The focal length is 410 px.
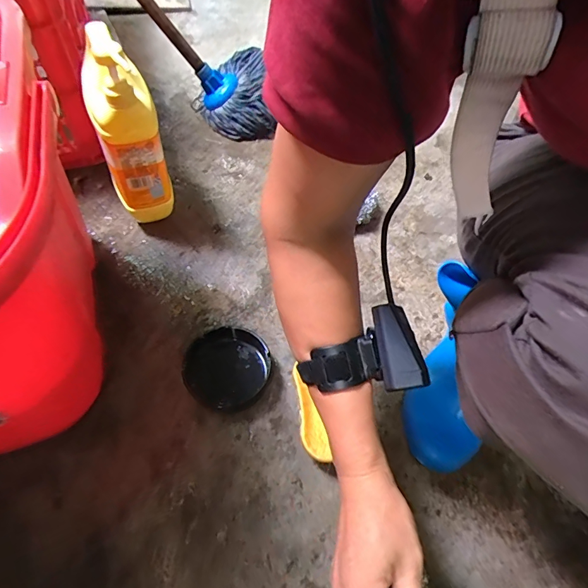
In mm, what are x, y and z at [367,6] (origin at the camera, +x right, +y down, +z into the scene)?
(28, -110, 156)

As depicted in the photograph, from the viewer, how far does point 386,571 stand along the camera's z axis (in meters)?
0.28

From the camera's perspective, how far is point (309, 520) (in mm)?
422

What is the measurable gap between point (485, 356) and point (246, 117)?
658 millimetres

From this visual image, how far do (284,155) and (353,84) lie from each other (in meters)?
0.10

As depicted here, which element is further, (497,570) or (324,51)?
(497,570)

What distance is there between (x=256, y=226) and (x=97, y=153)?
1.015 feet

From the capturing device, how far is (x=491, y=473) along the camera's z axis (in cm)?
45.8

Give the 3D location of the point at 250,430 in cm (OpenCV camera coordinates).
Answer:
(-4.9, 15.6, 46.7)

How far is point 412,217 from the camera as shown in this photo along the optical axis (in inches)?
26.49

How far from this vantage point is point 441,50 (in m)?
0.16

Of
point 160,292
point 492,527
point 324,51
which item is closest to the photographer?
point 324,51

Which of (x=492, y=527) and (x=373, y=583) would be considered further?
(x=492, y=527)

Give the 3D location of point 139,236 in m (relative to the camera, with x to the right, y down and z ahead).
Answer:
(-0.233, -0.087, 0.616)

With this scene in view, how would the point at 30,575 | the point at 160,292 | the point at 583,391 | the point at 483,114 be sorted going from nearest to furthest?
the point at 583,391
the point at 483,114
the point at 30,575
the point at 160,292

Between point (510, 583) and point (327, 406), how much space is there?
0.924 ft

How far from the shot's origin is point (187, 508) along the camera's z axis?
41.9 centimetres

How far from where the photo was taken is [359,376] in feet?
1.07

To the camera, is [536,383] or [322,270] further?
[322,270]

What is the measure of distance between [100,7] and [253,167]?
0.82m

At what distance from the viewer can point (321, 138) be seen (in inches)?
8.17

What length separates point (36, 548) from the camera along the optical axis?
396mm

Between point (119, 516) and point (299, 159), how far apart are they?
15.30 inches
